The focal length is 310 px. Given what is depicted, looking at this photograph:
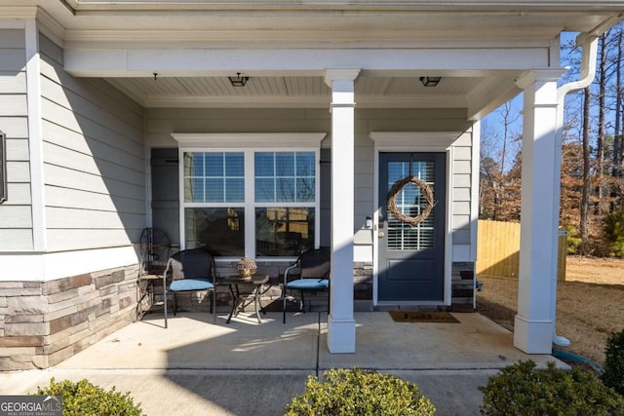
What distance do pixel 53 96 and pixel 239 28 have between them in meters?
1.59

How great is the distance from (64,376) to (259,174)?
2568mm

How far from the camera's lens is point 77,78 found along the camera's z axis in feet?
9.14

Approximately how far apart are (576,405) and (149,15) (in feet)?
11.3

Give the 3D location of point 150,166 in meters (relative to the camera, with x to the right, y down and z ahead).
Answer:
(-2.00, -0.52, 3.91)

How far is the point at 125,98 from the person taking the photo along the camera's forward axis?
351 cm

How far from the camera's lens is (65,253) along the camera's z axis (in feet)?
8.48

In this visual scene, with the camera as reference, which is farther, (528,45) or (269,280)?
(269,280)

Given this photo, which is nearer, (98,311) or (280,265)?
(98,311)

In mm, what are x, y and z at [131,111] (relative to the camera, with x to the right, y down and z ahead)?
(-2077, -1109, 3613)

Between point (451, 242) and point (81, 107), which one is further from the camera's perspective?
point (451, 242)

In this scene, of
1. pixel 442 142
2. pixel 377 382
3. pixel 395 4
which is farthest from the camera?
pixel 442 142

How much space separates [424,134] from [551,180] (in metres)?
1.47

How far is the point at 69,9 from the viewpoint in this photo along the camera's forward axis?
235cm

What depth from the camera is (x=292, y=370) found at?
2395 millimetres

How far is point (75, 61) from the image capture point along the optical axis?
2633mm

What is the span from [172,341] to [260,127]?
98.9 inches

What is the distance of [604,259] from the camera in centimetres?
862

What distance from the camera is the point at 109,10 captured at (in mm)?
2385

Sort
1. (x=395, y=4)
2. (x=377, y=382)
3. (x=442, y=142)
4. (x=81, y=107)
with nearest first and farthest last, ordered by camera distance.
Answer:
(x=377, y=382), (x=395, y=4), (x=81, y=107), (x=442, y=142)

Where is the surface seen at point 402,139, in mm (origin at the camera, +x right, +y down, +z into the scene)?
(1094, -828, 3814)

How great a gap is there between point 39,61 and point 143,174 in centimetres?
162

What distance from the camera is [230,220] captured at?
12.8 feet
